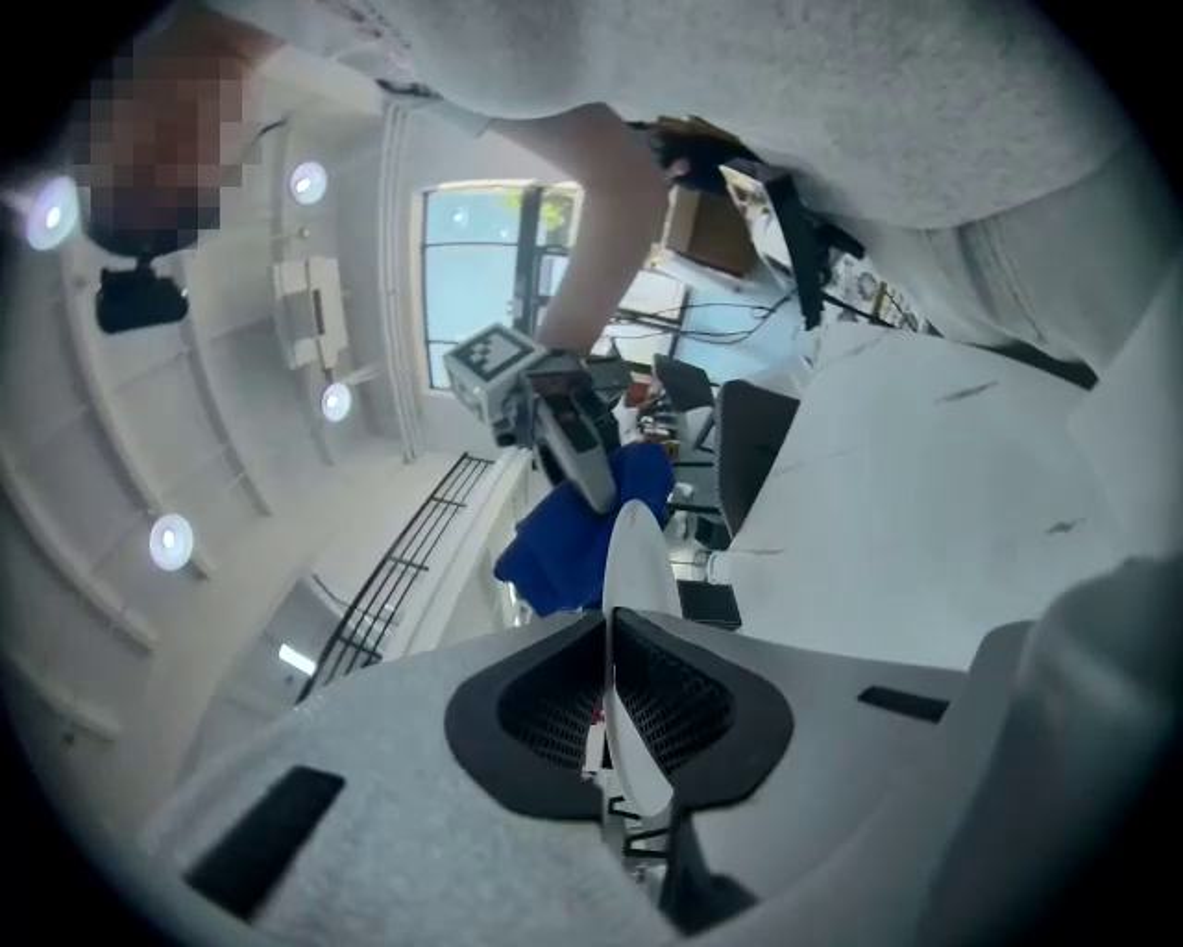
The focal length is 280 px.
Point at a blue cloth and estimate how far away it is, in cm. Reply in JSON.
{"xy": [557, 557], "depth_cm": 17.4}
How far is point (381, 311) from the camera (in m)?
3.346
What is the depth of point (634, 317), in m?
3.894
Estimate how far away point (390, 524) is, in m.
3.975
